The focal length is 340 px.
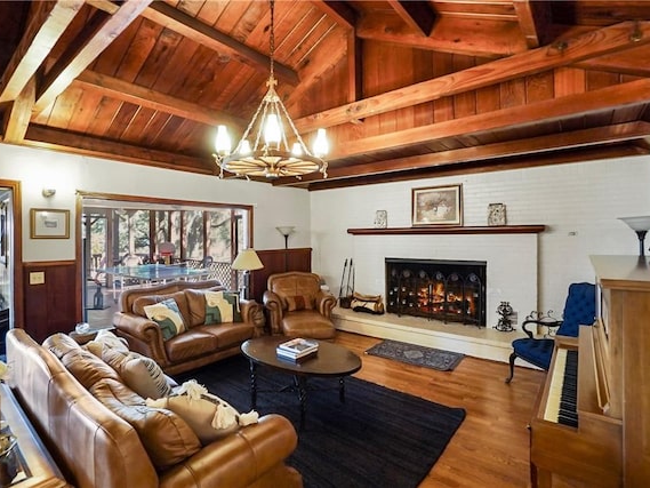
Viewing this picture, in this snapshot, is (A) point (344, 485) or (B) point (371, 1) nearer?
(A) point (344, 485)

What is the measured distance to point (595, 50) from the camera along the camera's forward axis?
230 centimetres

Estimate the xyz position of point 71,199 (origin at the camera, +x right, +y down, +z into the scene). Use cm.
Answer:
(-288, -51, 377)

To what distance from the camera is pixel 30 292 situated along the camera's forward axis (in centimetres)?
347

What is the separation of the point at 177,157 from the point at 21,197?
183 centimetres

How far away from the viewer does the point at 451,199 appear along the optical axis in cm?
515

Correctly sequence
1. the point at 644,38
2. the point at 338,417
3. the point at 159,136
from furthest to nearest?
the point at 159,136 → the point at 338,417 → the point at 644,38

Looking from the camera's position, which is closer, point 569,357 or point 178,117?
point 569,357

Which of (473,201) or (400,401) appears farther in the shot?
(473,201)

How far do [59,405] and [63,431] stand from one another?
0.12 meters

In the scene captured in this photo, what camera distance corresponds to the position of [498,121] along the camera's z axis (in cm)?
308

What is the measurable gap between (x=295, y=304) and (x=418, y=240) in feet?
7.16

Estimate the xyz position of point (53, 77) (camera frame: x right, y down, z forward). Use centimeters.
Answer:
(-212, -130, 257)

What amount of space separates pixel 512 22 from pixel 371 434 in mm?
3396

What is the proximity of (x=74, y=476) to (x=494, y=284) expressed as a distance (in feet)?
15.8

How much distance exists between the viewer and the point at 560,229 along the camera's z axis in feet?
14.4

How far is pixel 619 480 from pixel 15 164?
5092mm

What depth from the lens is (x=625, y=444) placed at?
54.3 inches

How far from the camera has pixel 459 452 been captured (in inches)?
100

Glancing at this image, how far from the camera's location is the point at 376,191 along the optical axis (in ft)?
19.3

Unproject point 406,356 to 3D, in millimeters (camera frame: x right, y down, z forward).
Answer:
(1040, 1442, 4439)

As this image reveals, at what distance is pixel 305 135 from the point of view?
14.5 ft

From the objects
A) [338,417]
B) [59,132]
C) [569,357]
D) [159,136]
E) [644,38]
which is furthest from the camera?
[159,136]
